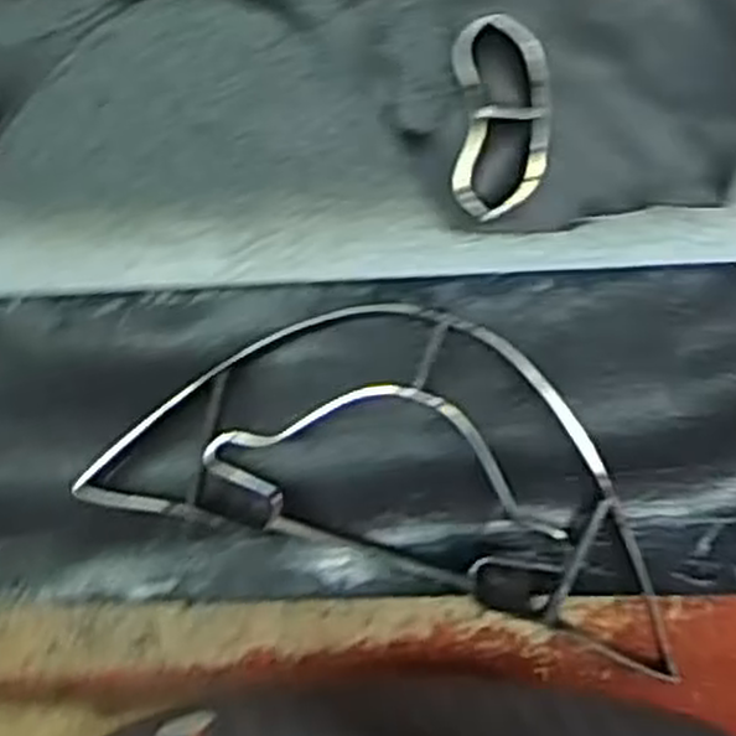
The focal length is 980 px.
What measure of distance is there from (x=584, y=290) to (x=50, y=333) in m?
0.25

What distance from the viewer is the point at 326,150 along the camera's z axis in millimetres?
423

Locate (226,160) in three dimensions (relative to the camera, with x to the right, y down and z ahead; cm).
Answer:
(-6.3, -9.2, 42.8)

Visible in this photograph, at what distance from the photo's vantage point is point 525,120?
0.39 meters

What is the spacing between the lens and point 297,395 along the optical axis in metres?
0.47

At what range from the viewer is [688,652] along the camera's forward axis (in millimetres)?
457

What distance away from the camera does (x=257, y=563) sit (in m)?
0.46

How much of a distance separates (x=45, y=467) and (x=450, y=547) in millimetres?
195

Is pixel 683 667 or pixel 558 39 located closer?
pixel 558 39

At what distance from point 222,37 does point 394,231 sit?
11.3cm

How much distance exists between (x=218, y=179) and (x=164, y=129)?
0.107 ft

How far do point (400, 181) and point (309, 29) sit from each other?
0.08 metres

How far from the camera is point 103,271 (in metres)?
0.43

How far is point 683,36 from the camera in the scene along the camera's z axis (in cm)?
40.6

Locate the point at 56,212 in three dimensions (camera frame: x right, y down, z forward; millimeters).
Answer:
(-139, -69, 432)

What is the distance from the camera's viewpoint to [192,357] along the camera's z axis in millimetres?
465

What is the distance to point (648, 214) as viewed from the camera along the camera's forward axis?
0.42 meters

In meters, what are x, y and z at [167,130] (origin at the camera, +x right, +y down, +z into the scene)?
(-0.089, -0.105, 0.427)

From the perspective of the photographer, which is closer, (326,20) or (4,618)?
(326,20)

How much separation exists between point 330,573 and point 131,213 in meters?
0.18

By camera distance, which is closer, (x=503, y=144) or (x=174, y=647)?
(x=503, y=144)
